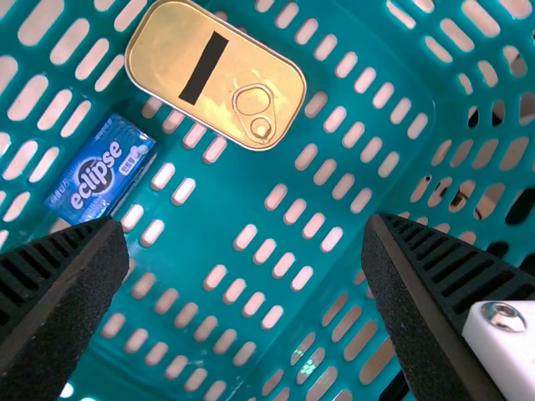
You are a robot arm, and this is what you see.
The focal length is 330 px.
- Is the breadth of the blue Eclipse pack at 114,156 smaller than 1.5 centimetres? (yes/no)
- no
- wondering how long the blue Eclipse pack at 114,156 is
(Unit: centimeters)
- 7.4 centimetres
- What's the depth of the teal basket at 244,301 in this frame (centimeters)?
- 24.5 centimetres
